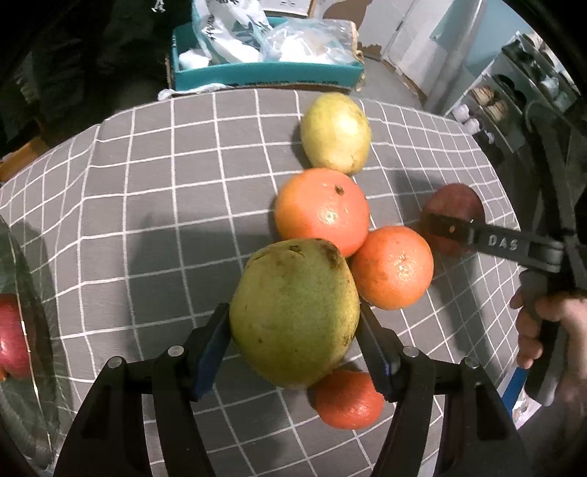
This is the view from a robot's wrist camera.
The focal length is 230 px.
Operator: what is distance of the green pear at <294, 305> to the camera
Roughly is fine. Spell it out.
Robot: eight centimetres
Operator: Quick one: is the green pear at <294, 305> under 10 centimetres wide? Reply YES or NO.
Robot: YES
